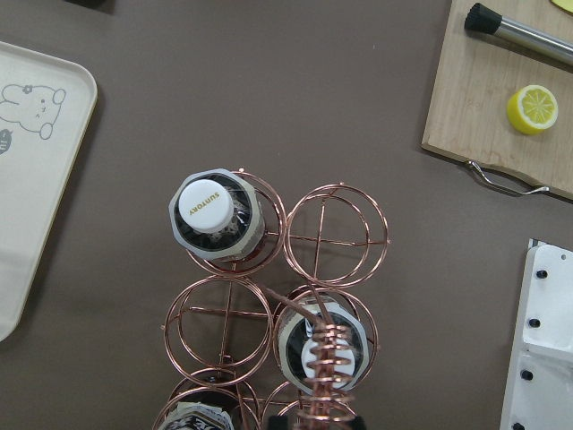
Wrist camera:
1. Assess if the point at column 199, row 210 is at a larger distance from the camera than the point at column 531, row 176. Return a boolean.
False
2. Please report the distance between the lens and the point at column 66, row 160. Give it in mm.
449
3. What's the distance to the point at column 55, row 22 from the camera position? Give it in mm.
472
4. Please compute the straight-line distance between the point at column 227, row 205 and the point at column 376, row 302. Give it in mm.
270
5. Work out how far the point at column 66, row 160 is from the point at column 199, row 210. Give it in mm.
250
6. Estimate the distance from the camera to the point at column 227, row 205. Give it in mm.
282
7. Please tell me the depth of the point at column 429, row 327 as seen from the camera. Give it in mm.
490
